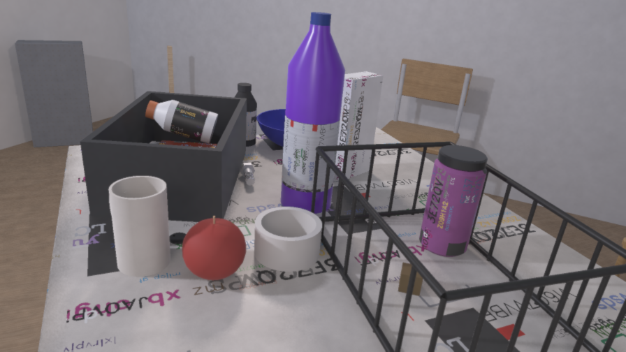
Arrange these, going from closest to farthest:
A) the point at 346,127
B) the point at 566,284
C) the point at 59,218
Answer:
the point at 566,284 < the point at 59,218 < the point at 346,127

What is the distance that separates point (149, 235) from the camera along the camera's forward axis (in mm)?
553

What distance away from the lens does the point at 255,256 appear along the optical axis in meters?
0.630

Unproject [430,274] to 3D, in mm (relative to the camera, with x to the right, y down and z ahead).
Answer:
(103, 87, 399)

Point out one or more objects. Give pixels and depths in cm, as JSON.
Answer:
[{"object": "mug", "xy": [140, 225], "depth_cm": 54.3}, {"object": "bolt", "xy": [248, 172], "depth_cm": 83.7}, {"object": "jar", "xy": [453, 200], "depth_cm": 62.6}]

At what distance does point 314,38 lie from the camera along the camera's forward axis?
66.3 centimetres

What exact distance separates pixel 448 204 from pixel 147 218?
0.394 metres

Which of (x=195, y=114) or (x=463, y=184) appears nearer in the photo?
(x=463, y=184)

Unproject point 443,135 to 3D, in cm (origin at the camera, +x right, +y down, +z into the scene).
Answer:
(78.1, -24.0, 272.0)

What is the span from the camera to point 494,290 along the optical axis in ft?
1.280

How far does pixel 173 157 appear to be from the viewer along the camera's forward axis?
2.160 feet

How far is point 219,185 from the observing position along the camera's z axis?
2.223ft

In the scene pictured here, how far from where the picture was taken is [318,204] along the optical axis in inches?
29.59

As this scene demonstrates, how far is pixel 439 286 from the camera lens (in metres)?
0.386

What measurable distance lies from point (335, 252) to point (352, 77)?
0.331 meters

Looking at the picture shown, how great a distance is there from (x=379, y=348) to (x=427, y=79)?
2.473m

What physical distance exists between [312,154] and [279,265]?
191 millimetres

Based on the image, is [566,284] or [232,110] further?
[232,110]
